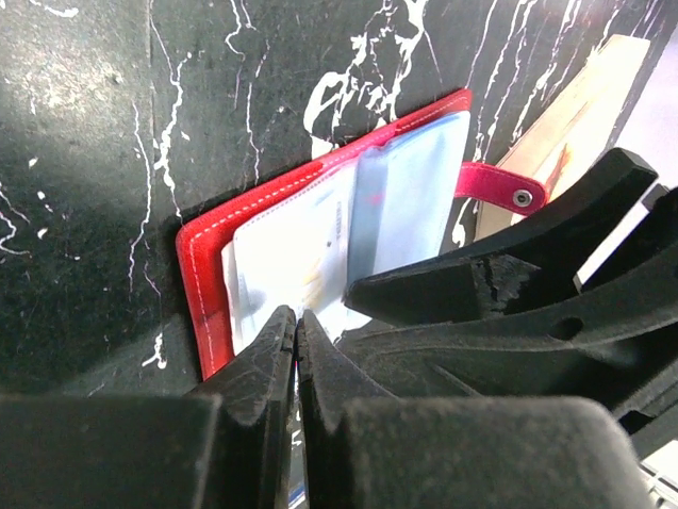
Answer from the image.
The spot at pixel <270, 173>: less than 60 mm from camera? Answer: No.
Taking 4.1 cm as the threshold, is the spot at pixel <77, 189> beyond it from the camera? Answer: Yes.
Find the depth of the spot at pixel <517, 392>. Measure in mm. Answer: 151 mm.
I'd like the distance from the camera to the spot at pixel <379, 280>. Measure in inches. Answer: 7.9 in.
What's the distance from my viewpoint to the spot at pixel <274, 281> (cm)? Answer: 15.9 cm.
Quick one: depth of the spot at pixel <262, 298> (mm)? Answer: 158 mm.
